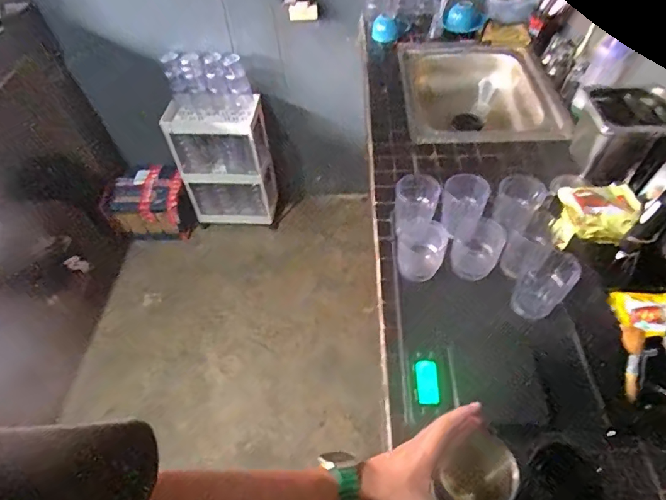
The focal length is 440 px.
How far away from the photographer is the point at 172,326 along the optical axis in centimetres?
184.0

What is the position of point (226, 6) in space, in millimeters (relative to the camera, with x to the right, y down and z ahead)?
(-427, -980, 1755)

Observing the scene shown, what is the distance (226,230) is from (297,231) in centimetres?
34.9

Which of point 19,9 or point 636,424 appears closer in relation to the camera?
point 636,424

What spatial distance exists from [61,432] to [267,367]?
54.41 inches

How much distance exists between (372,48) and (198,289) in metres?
1.24

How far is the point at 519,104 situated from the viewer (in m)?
1.37

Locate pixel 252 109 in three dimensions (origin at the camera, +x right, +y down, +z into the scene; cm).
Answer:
(-32.8, -57.1, 176.8)

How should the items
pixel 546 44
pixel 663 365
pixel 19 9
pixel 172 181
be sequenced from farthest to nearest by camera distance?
pixel 172 181 > pixel 19 9 > pixel 546 44 > pixel 663 365

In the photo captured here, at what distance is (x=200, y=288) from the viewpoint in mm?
1976

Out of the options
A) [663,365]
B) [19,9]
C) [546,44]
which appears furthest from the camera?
[19,9]

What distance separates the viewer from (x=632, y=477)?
608 millimetres

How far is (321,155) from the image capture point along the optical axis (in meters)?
2.06

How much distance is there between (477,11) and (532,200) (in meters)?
1.00

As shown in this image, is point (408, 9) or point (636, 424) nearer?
point (636, 424)

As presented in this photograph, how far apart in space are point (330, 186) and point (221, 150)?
21.53 inches

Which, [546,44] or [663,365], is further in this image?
[546,44]

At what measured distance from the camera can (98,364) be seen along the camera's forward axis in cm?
172.6

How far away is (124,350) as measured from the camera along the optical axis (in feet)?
5.80

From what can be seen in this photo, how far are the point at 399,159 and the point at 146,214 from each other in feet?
4.59

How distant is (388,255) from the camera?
0.86 meters

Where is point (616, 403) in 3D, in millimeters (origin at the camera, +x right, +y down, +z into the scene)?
(419, 227, 644)

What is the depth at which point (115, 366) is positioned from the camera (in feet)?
5.57
